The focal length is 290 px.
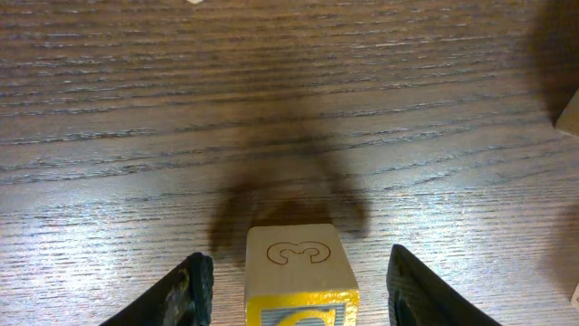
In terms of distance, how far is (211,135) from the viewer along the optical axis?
0.283ft

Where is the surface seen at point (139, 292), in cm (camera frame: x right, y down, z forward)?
(-5.5, 4.7, 10.6)

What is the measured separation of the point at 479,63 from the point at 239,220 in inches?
3.46

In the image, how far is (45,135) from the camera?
82 mm

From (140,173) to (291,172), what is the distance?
1.81 inches

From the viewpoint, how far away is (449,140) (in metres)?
0.094

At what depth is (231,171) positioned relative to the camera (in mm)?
91

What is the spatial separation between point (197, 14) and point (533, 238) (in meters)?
0.141

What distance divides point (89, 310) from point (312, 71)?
11.6cm

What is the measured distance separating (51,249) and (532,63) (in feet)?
0.531

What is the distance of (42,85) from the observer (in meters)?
0.077

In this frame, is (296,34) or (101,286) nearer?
(296,34)

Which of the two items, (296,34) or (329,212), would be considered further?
(329,212)

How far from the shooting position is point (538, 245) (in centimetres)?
11.5

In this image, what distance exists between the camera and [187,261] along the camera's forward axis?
86 millimetres

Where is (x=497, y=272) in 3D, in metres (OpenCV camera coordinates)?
(0.084, 0.044, 0.118)

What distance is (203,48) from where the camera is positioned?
3.04 inches

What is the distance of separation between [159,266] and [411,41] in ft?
0.354

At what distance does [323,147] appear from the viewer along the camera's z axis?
9.1 centimetres

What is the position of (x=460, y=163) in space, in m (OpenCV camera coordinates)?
(0.057, 0.000, 0.097)
